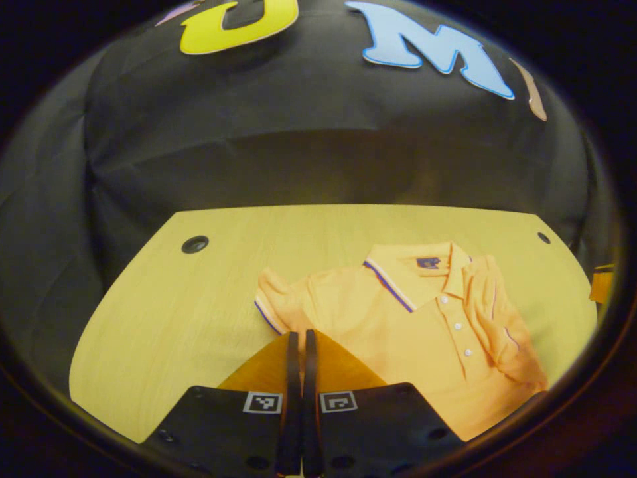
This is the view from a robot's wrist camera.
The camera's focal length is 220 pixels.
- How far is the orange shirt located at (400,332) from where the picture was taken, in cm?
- 20.5 cm
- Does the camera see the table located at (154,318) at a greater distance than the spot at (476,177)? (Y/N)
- N
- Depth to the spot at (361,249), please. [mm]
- 343 mm
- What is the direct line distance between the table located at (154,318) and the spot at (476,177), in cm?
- 72.2 cm
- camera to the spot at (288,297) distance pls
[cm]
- 17.9 cm
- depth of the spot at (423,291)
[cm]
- 25.0 cm
